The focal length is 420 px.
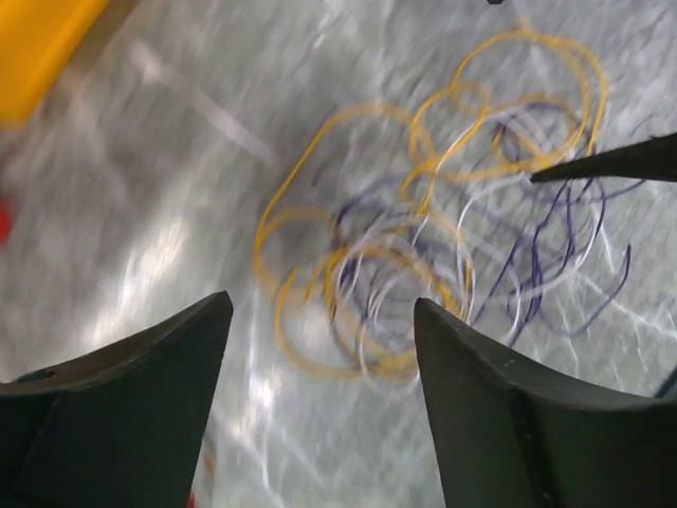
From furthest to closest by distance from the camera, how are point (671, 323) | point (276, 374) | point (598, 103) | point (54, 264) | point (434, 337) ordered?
point (671, 323) > point (598, 103) > point (276, 374) > point (54, 264) > point (434, 337)

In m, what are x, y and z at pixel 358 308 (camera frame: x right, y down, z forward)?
(0.013, 0.032, 0.259)

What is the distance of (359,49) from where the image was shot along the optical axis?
0.236 meters

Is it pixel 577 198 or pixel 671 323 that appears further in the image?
pixel 671 323

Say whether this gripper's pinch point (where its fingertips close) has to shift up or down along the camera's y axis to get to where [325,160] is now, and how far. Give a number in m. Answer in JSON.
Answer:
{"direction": "up", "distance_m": 0.074}

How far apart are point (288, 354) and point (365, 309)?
0.180 ft

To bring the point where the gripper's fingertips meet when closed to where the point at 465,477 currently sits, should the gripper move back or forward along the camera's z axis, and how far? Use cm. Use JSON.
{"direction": "back", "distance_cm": 5.9}

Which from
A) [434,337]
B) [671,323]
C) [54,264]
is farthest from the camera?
[671,323]

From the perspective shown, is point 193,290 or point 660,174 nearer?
point 660,174

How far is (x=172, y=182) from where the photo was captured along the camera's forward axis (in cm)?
22.5

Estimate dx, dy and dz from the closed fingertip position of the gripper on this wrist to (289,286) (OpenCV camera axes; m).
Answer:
(-0.023, 0.000, 0.098)

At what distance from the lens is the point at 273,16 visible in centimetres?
22.3

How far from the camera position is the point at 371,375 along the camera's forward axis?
268 millimetres

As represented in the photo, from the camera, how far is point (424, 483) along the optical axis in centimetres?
29.0

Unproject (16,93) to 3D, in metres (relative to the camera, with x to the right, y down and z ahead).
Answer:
(-0.137, -0.070, 0.175)

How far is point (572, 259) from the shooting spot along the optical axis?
0.289m

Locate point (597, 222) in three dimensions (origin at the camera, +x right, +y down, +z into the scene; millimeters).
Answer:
(183, -24, 289)

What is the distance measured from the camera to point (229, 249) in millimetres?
237

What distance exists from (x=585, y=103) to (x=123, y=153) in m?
0.288

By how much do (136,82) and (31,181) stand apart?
0.244ft

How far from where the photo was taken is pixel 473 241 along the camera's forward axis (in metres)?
0.270

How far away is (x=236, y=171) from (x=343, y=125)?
0.067 m

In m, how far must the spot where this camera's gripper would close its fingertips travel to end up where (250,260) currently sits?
0.102

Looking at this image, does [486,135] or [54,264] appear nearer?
[54,264]

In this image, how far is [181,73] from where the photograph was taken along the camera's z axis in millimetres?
218

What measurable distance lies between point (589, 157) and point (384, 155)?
12.4cm

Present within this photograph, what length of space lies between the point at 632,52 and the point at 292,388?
31.5cm
